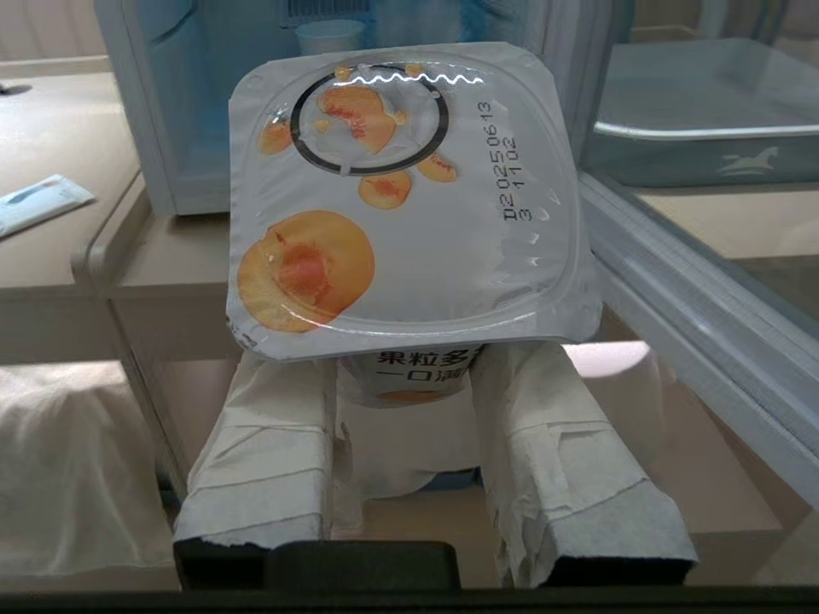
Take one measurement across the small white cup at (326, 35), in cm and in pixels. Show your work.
Physical span ≈ 6.6 cm
Opposite edges: (298, 39), (362, 32)
Span in the image = √((362 - 298)² + (39 - 32)²) = 64 px
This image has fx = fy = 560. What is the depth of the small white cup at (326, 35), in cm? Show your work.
Depth = focal length · physical span / span in the image = 560 · 6.6 / 64 = 57.8 cm
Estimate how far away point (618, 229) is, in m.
0.39
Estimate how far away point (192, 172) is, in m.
0.53
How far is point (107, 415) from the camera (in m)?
0.78
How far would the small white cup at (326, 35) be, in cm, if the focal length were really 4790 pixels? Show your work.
Depth = focal length · physical span / span in the image = 4790 · 6.6 / 64 = 494.0 cm
